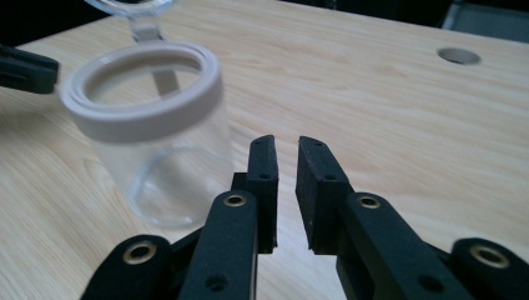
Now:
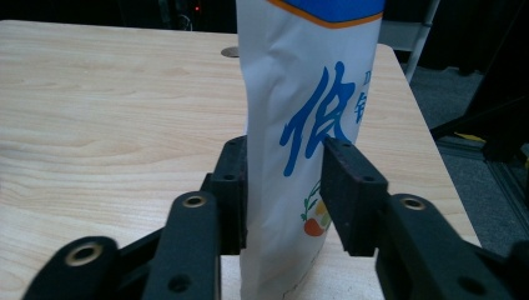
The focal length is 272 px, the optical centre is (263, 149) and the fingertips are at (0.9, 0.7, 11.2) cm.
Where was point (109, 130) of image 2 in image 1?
[330, 133]
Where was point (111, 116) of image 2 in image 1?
[328, 115]
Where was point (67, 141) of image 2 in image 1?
[288, 136]
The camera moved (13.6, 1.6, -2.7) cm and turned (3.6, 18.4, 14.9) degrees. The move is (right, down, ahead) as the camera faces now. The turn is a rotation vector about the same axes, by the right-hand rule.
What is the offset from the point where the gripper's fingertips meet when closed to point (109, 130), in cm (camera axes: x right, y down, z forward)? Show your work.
In image 1: (330, 133)
Lens distortion: small
Without the rotation = (330, 133) rotated by (-3.6, -18.4, -14.9) degrees = (238, 145)
Disparity in x = 238 − 109 = 129 px
Pixels from centre = 238 − 263 = -25 px
Depth = (focal length × move right − pixels from centre × move ahead) ÷ disparity = (272 × 13.6 − (-25) × (-2.7)) ÷ 129 = (3699.2 − 67.5) ÷ 129 = 3631.7 ÷ 129 = 28.2 cm
Right of the camera ≈ -16.2 cm
Down from the camera ≈ -2.0 cm
From the fingertips = (right, down, depth) − fingertips = (-16.2, -2.0, 28.2) − (0.9, 0.7, 11.2) = (-17.1, -2.7, 17.0) cm
Would the fingertips close on that exact spot? no
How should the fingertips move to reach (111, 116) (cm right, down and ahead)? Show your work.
In image 1: (328, 115)
Lens distortion: small
Without the rotation = (328, 115) rotated by (-3.6, -18.4, -14.9) degrees = (232, 129)
Disparity in x = 232 − 111 = 121 px
Pixels from centre = 232 − 263 = -31 px
Depth = (focal length × move right − pixels from centre × move ahead) ÷ disparity = (272 × 13.6 − (-31) × (-2.7)) ÷ 121 = (3699.2 − 83.7) ÷ 121 = 3615.5 ÷ 121 = 29.9 cm
Right of the camera ≈ -16.9 cm
Down from the camera ≈ -3.6 cm
From the fingertips = (right, down, depth) − fingertips = (-16.9, -3.6, 29.9) − (0.9, 0.7, 11.2) = (-17.8, -4.3, 18.7) cm
Would the fingertips close on that exact spot? no
